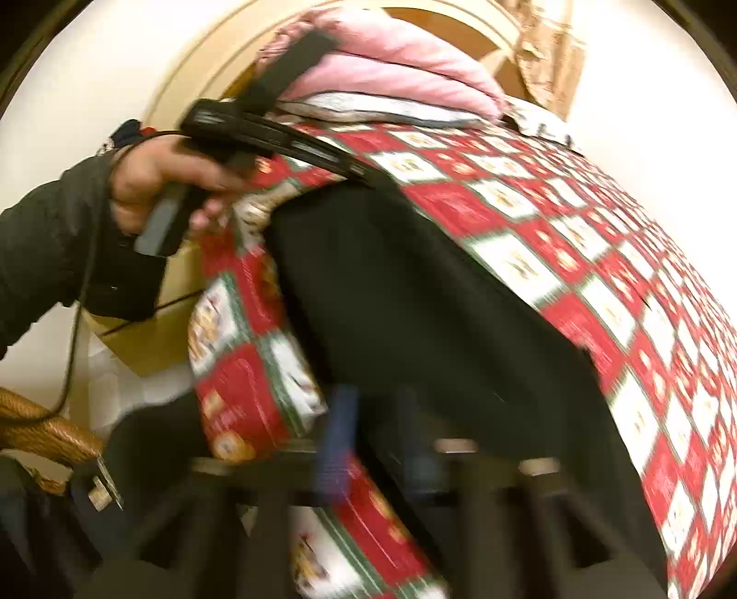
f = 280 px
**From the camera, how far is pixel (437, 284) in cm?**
~19.8 centimeters

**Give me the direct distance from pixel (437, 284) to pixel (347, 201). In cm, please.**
~11.2 centimeters

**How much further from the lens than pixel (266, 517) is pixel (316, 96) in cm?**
~32.3 centimeters

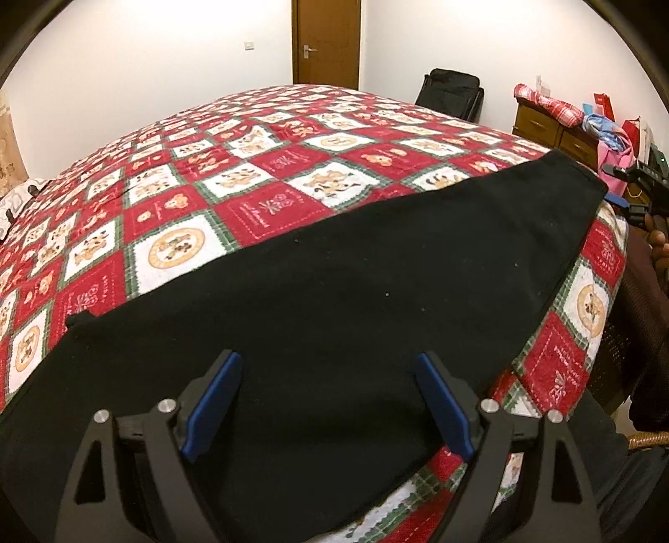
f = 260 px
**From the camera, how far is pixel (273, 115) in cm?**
~50.1 centimeters

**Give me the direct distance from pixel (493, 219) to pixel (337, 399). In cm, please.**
~19.5 centimeters

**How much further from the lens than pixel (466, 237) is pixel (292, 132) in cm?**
~22.5 centimeters

